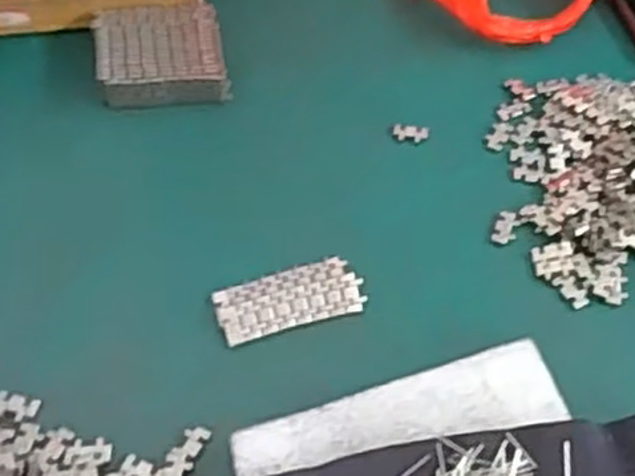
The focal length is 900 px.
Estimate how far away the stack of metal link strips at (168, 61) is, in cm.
48.8
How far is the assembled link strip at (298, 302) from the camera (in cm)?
41.7
